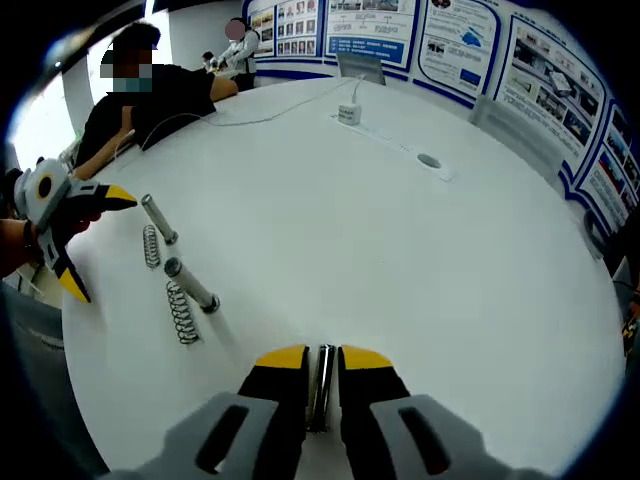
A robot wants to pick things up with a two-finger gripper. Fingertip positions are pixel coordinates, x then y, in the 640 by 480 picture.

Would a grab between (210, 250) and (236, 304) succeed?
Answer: No

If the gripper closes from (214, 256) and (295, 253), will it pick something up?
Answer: No

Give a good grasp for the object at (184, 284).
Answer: [[179, 308], [210, 270]]

